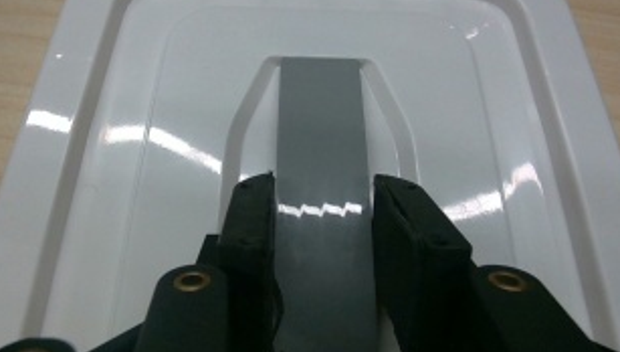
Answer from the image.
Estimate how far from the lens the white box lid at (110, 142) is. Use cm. 13.1 centimetres
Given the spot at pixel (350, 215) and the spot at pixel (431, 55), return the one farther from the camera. the spot at pixel (431, 55)
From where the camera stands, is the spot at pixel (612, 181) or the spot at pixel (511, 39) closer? the spot at pixel (612, 181)
